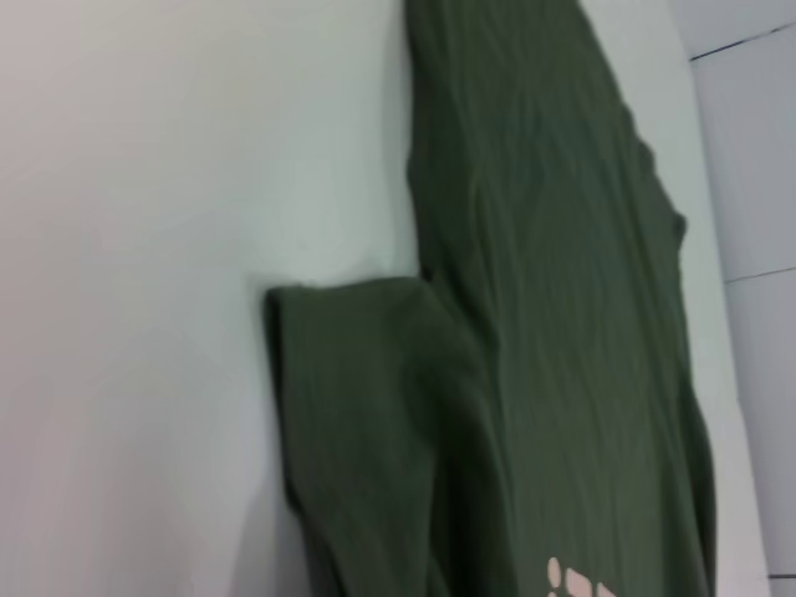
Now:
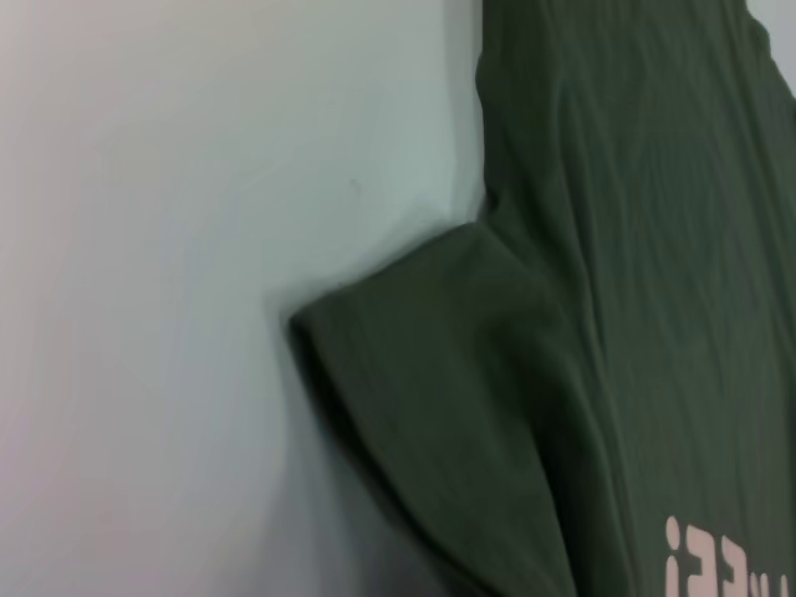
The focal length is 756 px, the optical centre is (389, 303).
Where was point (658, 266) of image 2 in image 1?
[553, 342]
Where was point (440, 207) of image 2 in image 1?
[383, 265]
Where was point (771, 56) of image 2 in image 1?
[656, 174]
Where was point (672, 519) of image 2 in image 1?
[554, 560]
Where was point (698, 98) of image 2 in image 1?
[592, 205]
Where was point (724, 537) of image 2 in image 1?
[600, 584]
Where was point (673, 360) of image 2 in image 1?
[562, 423]
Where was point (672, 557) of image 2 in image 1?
[552, 593]
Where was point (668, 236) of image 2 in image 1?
[563, 318]
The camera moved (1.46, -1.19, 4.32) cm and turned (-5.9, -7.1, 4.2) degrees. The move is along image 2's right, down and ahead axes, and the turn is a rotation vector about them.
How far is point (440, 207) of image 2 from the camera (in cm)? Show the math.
In image 1: (383, 265)
Lens distortion: small
Corrected for the turn = (383, 265) rotated by (5.9, 7.1, -4.2) degrees = (472, 183)
Disparity in x = 472 - 440 = 32 px
Pixels from centre = 472 - 389 = 83 px
Depth = (focal length · move right - pixels from centre · move ahead) / disparity = (756 · 1.46 - 83 · 4.32) / 32 = (1103.76 - 358.56) / 32 = 745.2 / 32 = 23.3 cm
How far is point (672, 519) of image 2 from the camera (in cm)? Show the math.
In image 1: (554, 560)
Lens distortion: small
Corrected for the turn = (554, 560) rotated by (5.9, 7.1, -4.2) degrees = (665, 467)
Disparity in y = 467 - 519 = -52 px
Pixels from centre = 467 - 303 = 164 px
Depth = (focal length · move down - pixels from centre · move ahead) / disparity = (756 · (-1.19) - 164 · 4.32) / (-52) = (-899.64 - 708.48) / (-52) = -1608.12 / (-52) = 30.9 cm
